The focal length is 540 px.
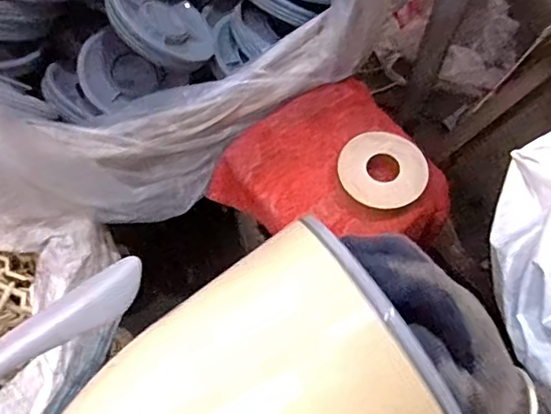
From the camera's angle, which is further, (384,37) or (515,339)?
(384,37)

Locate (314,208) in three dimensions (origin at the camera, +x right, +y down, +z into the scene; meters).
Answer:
(0.045, 0.001, 0.621)

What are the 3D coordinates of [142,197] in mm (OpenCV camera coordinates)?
(-157, -12, 642)

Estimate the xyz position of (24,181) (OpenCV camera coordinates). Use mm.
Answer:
(-261, -27, 569)

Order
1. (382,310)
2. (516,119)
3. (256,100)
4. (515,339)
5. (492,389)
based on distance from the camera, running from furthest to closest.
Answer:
(516,119)
(256,100)
(515,339)
(492,389)
(382,310)

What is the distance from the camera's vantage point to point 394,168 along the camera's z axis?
0.609 metres

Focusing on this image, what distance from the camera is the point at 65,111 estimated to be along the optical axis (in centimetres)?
68.1

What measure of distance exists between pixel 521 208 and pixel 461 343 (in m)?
0.395

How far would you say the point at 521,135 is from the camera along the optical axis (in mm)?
1134

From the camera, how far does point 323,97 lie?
2.270 feet

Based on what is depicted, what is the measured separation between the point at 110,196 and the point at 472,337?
1.466ft

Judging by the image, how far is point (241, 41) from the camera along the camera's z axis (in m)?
0.734

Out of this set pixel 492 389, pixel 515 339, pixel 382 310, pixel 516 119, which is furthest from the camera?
pixel 516 119

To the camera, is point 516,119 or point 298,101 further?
point 516,119

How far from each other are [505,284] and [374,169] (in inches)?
7.57

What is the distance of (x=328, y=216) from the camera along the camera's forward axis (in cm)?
62.1

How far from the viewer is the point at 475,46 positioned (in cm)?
114.3

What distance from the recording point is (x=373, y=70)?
1.207m

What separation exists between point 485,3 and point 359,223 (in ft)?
2.667

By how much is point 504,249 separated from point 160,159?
16.18 inches

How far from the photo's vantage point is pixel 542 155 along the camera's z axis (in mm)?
611

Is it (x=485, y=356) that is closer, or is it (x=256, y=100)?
(x=485, y=356)

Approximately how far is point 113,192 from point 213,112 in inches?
5.79
